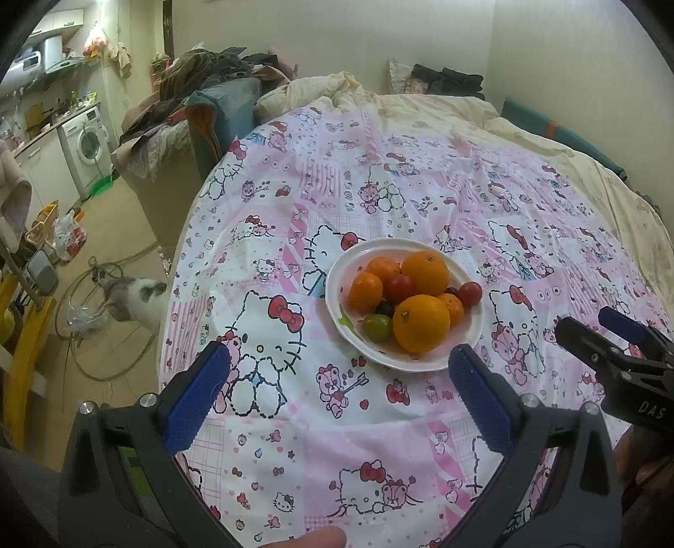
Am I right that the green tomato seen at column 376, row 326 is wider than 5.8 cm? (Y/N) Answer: N.
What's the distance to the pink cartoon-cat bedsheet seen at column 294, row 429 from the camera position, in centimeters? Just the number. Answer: 19.4
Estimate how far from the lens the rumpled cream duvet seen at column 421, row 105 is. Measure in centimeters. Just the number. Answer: 106.9
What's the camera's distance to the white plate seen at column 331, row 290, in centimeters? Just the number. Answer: 29.7
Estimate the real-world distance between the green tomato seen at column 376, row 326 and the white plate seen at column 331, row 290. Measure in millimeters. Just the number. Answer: 67
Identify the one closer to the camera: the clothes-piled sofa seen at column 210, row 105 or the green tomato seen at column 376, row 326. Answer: green tomato
